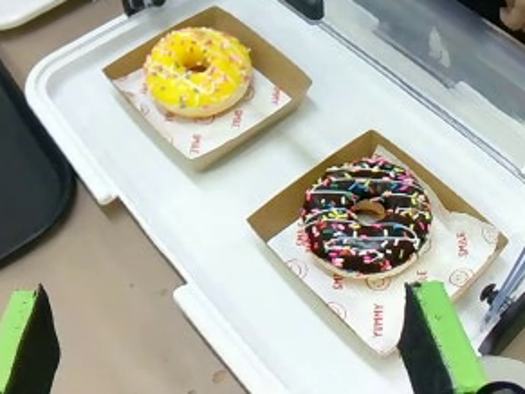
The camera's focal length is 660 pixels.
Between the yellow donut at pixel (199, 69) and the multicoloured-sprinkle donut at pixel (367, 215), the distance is 0.211 metres.
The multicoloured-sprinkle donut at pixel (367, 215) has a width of 0.092 metres.
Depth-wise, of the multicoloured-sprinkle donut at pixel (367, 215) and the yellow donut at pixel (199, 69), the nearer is the multicoloured-sprinkle donut.
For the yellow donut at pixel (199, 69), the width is 0.095 metres.
